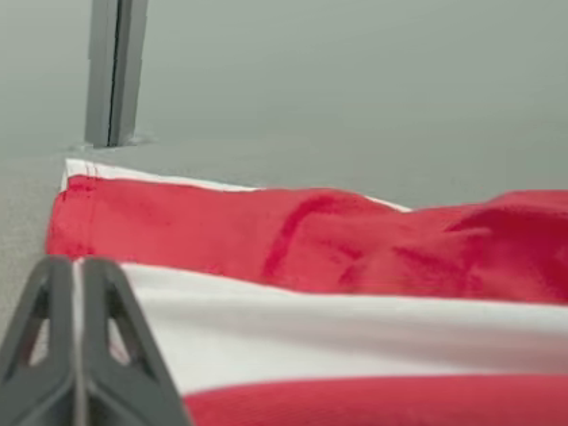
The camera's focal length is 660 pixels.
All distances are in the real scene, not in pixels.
[request] The point at <84, 4> and the point at <148, 202>: distance? Tell me briefly.
[reply] 41.1 centimeters or so.
[request] Is the point at <84, 4> nearer the camera than the point at <360, 208>, or is it the reverse? Tell me briefly.
[reply] The point at <360, 208>, it seems.
[request] How do the point at <545, 213> and the point at <198, 69> compare, which is closer to the camera? Answer in a sentence.
[reply] The point at <545, 213> is closest.
[request] Report the depth value at the point at <171, 46>. Tell me briefly.
[reply] Looks like 75.6 centimeters.
[request] Can you see whether the point at <148, 202> or the point at <100, 60> is farther from the camera? Answer in a sentence.
[reply] That's the point at <100, 60>.
[request] I'd like to know the distance between the point at <198, 69> and the point at <171, 46>. Tell me briefly.
[reply] ~4.7 centimeters
